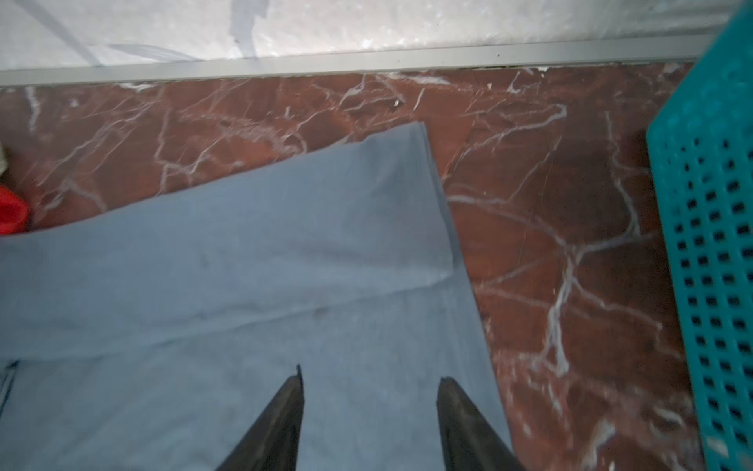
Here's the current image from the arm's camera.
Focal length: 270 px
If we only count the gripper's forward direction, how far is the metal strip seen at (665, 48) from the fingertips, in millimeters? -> Around 213 millimeters forward.
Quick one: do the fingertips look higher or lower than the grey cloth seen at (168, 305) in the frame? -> In the frame, the fingertips appear lower than the grey cloth seen at (168, 305).
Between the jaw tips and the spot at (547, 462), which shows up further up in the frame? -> The jaw tips are further up in the frame.
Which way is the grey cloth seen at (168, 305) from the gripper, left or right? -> I'm going with left.
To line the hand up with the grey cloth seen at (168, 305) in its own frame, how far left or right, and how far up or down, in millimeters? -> Shift 170 millimeters left and 65 millimeters down.
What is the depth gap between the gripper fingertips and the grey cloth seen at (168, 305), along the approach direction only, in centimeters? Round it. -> 12 centimeters.
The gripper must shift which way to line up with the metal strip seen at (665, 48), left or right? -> Looks like right.
